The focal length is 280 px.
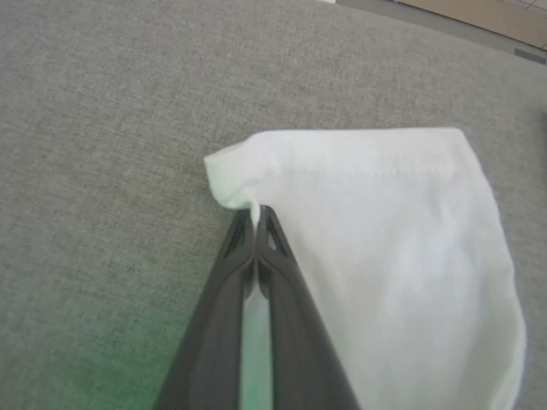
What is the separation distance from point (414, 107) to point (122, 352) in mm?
150

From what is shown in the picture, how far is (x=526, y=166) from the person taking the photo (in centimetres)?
12.4

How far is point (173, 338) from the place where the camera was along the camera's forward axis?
95 mm

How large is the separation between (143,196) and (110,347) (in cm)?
5.5

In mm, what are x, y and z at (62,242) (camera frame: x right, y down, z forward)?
(-79, 14, 97)

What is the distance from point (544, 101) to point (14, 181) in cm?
23.2

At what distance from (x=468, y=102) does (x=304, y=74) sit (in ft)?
0.24

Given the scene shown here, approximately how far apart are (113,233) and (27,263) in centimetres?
3.3

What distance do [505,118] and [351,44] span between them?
75 millimetres

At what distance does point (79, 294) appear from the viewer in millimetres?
94

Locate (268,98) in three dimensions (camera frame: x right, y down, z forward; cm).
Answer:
(-0.2, -4.6, 12.0)

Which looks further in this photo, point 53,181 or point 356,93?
point 356,93

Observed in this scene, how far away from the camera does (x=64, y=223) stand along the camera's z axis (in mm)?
98

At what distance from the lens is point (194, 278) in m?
0.10

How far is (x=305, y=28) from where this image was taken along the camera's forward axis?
0.13m

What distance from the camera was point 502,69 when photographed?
5.26 inches

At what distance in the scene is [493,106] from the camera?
0.13m

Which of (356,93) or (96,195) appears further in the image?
(356,93)

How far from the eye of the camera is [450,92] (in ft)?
0.42

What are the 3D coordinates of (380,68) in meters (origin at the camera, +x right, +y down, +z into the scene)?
(0.048, -0.062, 0.129)
